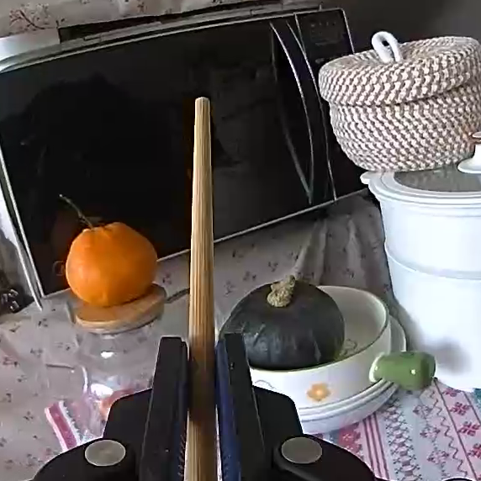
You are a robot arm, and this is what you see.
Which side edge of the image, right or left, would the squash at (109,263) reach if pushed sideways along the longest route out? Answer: right
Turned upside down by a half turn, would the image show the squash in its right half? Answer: yes
